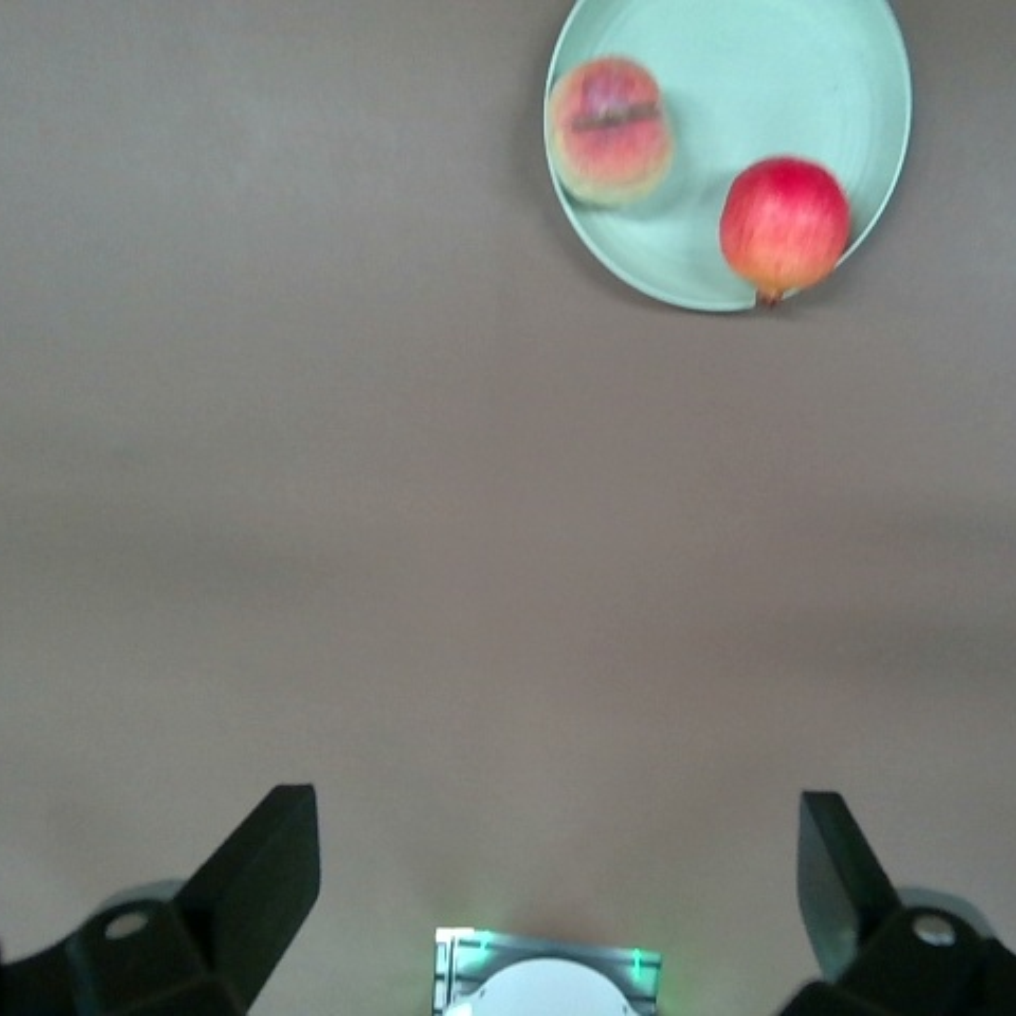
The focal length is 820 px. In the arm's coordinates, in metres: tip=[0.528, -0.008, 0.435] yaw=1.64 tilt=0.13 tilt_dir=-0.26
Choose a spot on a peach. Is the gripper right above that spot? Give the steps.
Peach: at (610, 142)
Where the gripper would land: (623, 449)
Error right in the picture ~ -0.004 m
Error up in the picture ~ 0.195 m
Picture right, in the arm's axes = (cos(yaw), sin(yaw)) = (cos(1.64), sin(1.64)) = (-0.069, 0.998)
Picture up, in the arm's axes = (-sin(yaw), cos(yaw)) = (-0.998, -0.069)
Move = error right * picture right + error up * picture up = -0.004 * (-0.069, 0.998) + 0.195 * (-0.998, -0.069) = (-0.194, -0.017) m
Target = tip + move = (0.528, -0.008) + (-0.194, -0.017) = (0.334, -0.025) m
Distance to move = sqrt((-0.194)**2 + (-0.017)**2) = 0.195 m
Lined up (within 0.02 m)? 0.195 >= 0.02, so no
